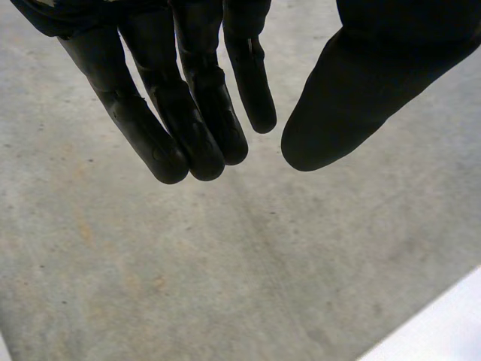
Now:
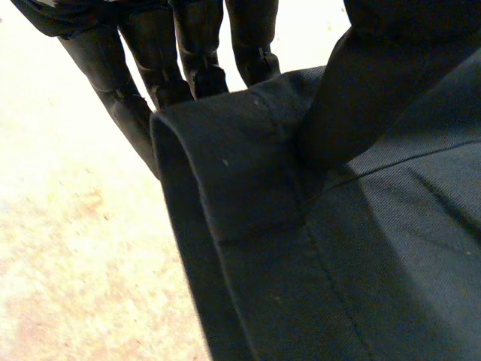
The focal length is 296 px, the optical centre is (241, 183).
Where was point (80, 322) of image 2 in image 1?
out of view
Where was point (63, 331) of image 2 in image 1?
out of view
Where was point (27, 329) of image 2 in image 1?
out of view
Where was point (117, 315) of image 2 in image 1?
out of view
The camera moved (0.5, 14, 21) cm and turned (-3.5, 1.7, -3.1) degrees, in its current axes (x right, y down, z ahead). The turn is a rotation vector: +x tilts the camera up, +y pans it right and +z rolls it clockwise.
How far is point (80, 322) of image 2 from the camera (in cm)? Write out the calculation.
Match in image 1: out of view, so can't triangulate
Depth by eye ≈ 39.3 cm
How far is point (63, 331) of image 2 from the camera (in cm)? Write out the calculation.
Match in image 1: out of view, so can't triangulate
Depth by eye ≈ 38.9 cm
